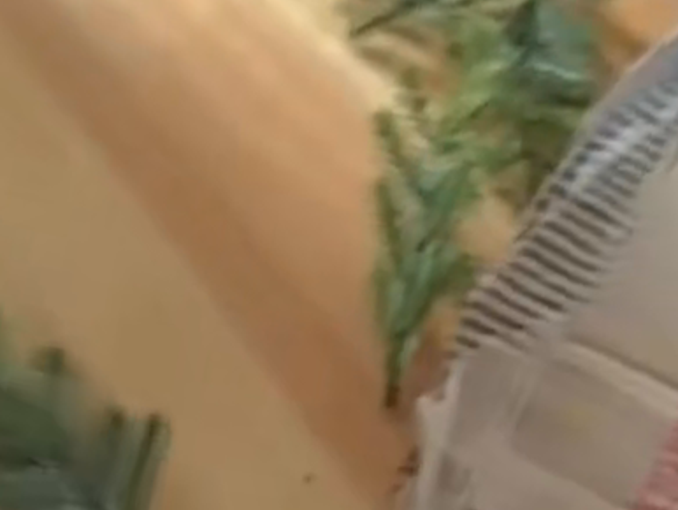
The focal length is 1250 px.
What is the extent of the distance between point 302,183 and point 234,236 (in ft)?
0.10

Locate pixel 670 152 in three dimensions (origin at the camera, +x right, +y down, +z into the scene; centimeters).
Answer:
(10.8, -3.3, 40.9)

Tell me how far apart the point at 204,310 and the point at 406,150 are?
8.0cm

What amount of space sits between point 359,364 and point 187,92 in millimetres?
131

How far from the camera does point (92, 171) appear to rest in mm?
420

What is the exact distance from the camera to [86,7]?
477mm

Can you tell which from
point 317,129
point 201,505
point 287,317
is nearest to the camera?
point 201,505

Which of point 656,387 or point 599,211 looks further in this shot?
point 599,211

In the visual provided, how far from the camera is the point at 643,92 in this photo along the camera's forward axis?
42.4 centimetres

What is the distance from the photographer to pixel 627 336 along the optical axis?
14.48 inches

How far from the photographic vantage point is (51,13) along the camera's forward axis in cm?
47.5

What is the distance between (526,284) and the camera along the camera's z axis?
37.9 centimetres

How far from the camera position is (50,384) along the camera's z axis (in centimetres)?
36.4

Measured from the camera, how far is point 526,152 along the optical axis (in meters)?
0.41

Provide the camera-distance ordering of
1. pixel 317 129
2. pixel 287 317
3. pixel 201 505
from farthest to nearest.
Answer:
pixel 317 129 → pixel 287 317 → pixel 201 505

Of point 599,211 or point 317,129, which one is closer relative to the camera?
point 599,211

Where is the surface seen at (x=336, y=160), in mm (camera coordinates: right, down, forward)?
(-1, -32, 426)

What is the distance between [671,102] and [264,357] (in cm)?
16.3

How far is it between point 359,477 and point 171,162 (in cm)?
13.4

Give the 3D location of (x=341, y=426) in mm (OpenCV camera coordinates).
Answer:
(1, 51, 365)

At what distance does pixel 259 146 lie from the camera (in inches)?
17.00

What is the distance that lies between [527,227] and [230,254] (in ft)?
0.31
